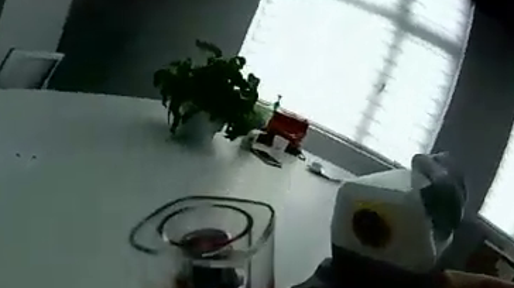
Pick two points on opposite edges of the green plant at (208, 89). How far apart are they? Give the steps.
Physical size ≈ 33.5 cm
Edges: (158, 89), (256, 89)
Size in pixels = 256 − 158 = 98 px
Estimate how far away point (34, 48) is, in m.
2.194
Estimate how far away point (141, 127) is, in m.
0.949
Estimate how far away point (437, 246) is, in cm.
12.9
